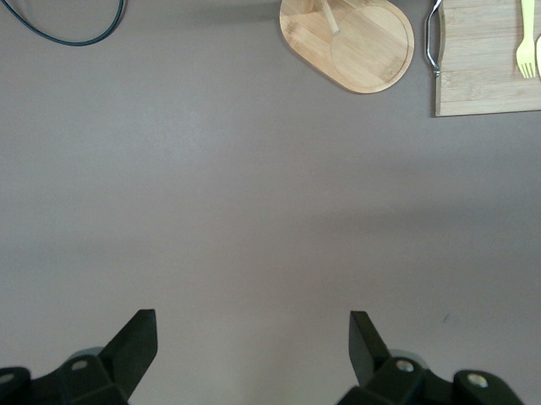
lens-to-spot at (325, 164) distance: 0.548 m.
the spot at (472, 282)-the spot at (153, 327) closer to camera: The spot at (153, 327).
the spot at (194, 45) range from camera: 0.519 m.
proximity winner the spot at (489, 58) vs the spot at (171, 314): The spot at (489, 58).
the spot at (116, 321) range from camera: 0.614 m.
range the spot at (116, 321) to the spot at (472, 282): 0.656 m.
